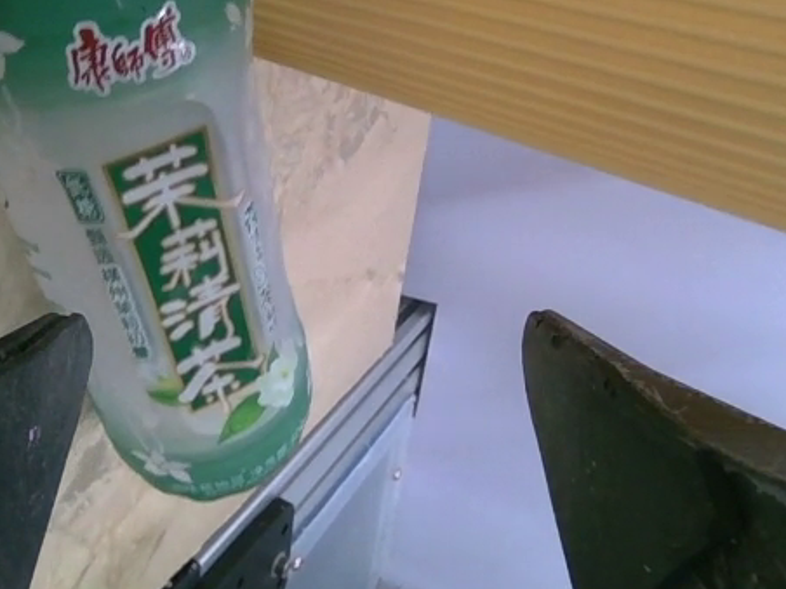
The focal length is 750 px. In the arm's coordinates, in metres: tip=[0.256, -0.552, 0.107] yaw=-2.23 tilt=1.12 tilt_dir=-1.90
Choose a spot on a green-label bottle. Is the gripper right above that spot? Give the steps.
Green-label bottle: pixel (134, 231)
Going straight down, the gripper lands at: (163, 274)
Offset right in the picture: about -0.005 m
Offset up in the picture: about 0.013 m
Picture right, in the arm's axes = (cos(yaw), sin(yaw)) = (cos(-2.23), sin(-2.23)) = (-0.612, -0.790)
Picture up, in the arm's axes = (-sin(yaw), cos(yaw)) = (0.790, -0.612)
Move = offset right * picture right + offset up * picture up = -0.005 * (-0.612, -0.790) + 0.013 * (0.790, -0.612) = (0.013, -0.004) m
Goal = tip + move = (0.256, -0.552) + (0.013, -0.004) = (0.269, -0.556) m
Length of the move = sqrt(0.013^2 + (-0.004)^2) = 0.014 m
Lined up (within 0.02 m)? 0.014 < 0.02, so yes
